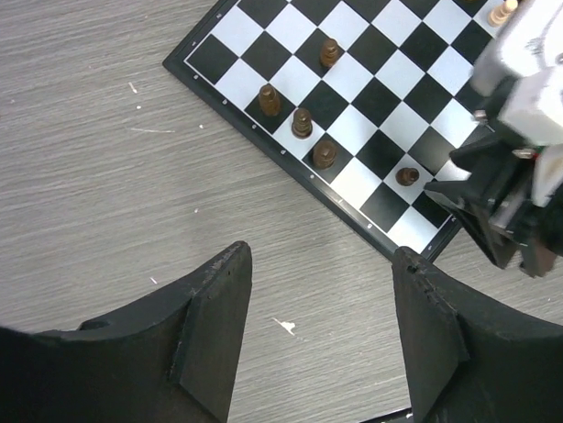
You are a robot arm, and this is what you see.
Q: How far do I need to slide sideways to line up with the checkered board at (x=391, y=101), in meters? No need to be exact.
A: right 0.06 meters
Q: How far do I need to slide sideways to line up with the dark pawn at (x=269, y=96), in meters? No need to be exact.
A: left 0.04 meters
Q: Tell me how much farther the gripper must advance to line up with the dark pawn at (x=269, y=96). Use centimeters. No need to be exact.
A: 17 centimeters
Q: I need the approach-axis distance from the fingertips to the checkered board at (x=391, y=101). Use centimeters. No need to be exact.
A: 20 centimeters
